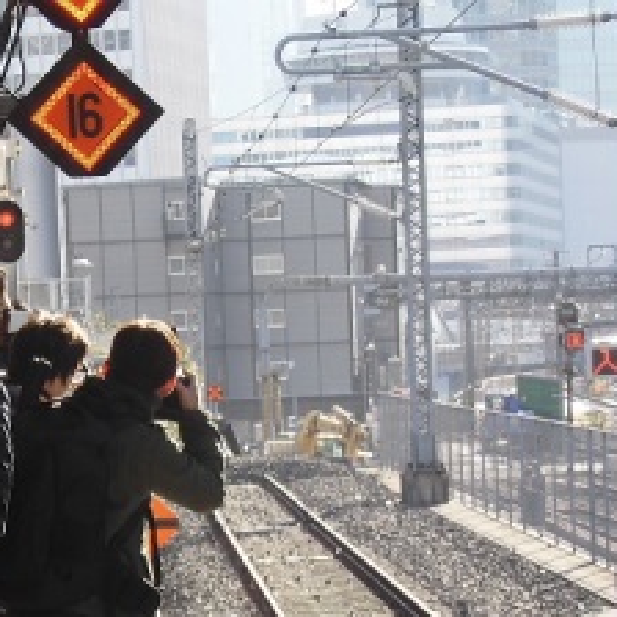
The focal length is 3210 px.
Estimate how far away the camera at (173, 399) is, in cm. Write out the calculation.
Edge pixels: (193, 375), (159, 419)
Real size ≈ 15.7 cm
Size in the image = √((193 - 159)² + (419 - 375)²) = 56 px
Depth = focal length · real size / size in the image = 3210 · 15.7 / 56 = 899.9 cm
